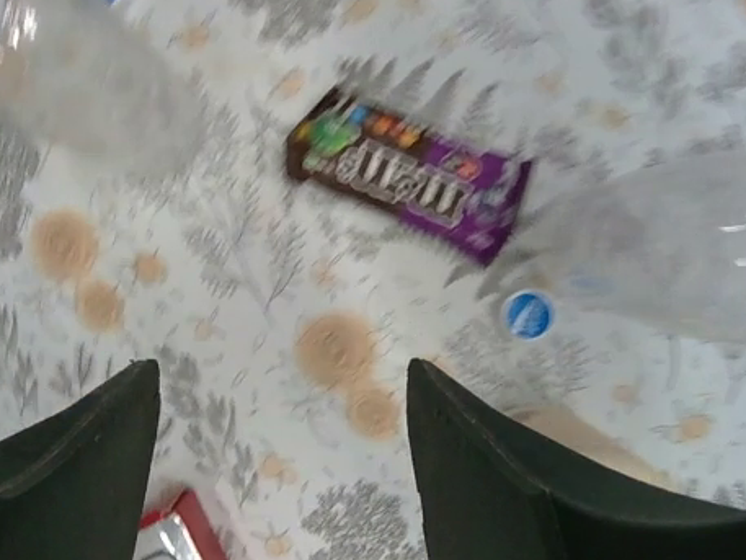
Looking at the blue bottle cap seen at (x=528, y=314), how wide is it, in mm? -> 26 millimetres
What depth does the camera see the blue bottle cap seen at (x=528, y=314) at, in mm? -> 344 millimetres
